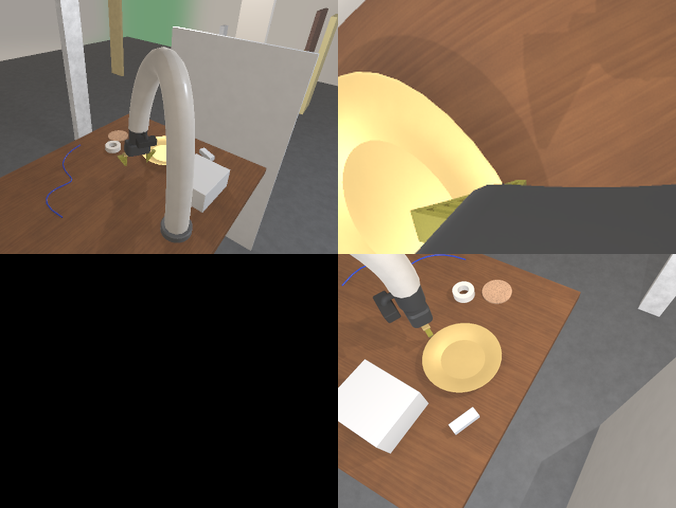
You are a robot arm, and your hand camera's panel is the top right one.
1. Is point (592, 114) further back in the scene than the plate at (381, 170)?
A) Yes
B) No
B
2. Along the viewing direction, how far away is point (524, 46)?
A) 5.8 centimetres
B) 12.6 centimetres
B
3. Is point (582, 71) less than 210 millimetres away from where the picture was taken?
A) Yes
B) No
A
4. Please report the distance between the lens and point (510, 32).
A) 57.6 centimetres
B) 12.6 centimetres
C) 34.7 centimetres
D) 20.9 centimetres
B
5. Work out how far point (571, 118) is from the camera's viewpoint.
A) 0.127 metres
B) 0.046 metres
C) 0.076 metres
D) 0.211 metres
A
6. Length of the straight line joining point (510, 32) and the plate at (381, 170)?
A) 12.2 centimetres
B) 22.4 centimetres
A
